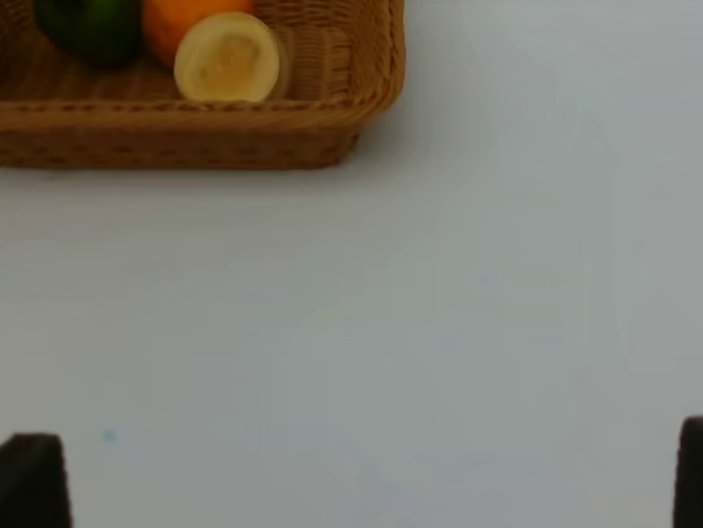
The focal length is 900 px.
**Find the distance between the tan basket at (164, 146) and the camera. Report lengths in centimetres. Digits only.**
50.3

**The point at (702, 455) — depth? Report lengths in centimetres. Digits only.**
12.1

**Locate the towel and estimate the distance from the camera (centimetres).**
not in this picture

